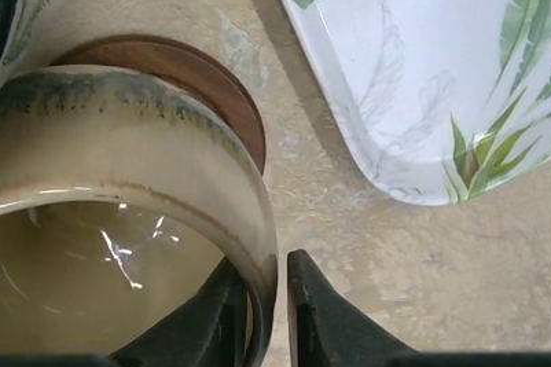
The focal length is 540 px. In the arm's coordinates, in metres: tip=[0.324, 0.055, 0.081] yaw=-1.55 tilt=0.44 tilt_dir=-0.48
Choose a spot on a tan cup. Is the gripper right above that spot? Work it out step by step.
Tan cup: pixel (95, 194)
Where the gripper would land: (267, 259)
Offset right in the picture ≈ -0.039 m
Offset up in the picture ≈ 0.039 m
Picture right, in the arm's axes = (cos(yaw), sin(yaw)) = (cos(-1.55), sin(-1.55)) = (0.021, -1.000)
Picture up, in the arm's axes = (-sin(yaw), cos(yaw)) = (1.000, 0.021)
Move = offset right * picture right + offset up * picture up = -0.039 * (0.021, -1.000) + 0.039 * (1.000, 0.021) = (0.038, 0.040) m
New position = tip + move = (0.324, 0.055) + (0.038, 0.040) = (0.362, 0.095) m
Length of the move = sqrt(0.038^2 + 0.040^2) = 0.055 m
Lined up (within 0.02 m)? 0.055 >= 0.02, so no
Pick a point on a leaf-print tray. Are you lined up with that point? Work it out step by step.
Leaf-print tray: pixel (489, 15)
Where the gripper would land: (267, 259)
Offset right in the picture ≈ 0.097 m
Offset up in the picture ≈ 0.050 m
Picture right, in the arm's axes = (cos(yaw), sin(yaw)) = (cos(-1.55), sin(-1.55)) = (0.021, -1.000)
Picture up, in the arm's axes = (-sin(yaw), cos(yaw)) = (1.000, 0.021)
Move = offset right * picture right + offset up * picture up = 0.097 * (0.021, -1.000) + 0.050 * (1.000, 0.021) = (0.052, -0.096) m
New position = tip + move = (0.324, 0.055) + (0.052, -0.096) = (0.376, -0.041) m
Length of the move = sqrt(0.052^2 + (-0.096)^2) = 0.109 m
Lined up (within 0.02 m)? 0.109 >= 0.02, so no
